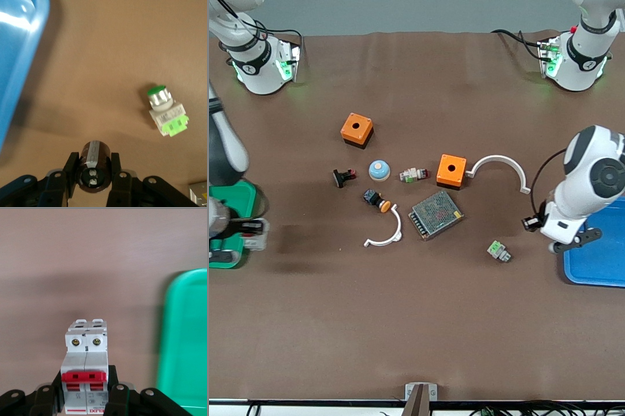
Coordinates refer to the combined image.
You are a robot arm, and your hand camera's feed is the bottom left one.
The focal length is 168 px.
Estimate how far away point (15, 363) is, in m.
0.298
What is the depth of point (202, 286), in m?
0.238
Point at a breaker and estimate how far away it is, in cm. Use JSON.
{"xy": [85, 372], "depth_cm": 12.4}
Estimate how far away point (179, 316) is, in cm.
25.2
